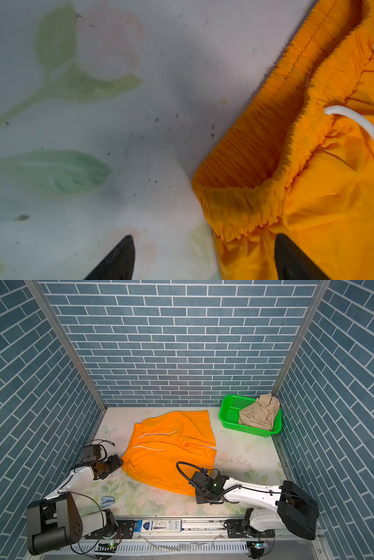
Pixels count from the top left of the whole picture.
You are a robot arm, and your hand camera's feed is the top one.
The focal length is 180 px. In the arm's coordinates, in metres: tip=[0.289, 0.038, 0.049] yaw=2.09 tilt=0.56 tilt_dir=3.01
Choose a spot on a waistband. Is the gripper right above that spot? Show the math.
Waistband: pixel (274, 141)
Spot straight below the gripper: (182, 211)
Gap right in the picture ≈ 0.074 m
Gap up in the picture ≈ 0.047 m
Picture right, in the arm's axes = (cos(yaw), sin(yaw)) = (cos(2.09), sin(2.09)) = (-0.496, 0.868)
Picture up, in the arm's axes = (-sin(yaw), cos(yaw)) = (-0.868, -0.496)
Move = gap right * picture right + gap up * picture up = 0.074 * (-0.496, 0.868) + 0.047 * (-0.868, -0.496) = (-0.077, 0.041) m
Target = tip + move = (0.289, 0.038) + (-0.077, 0.041) = (0.212, 0.079) m
Distance to move = sqrt((-0.077)^2 + 0.041^2) = 0.087 m
Lined up (within 0.02 m)? 0.087 >= 0.02, so no
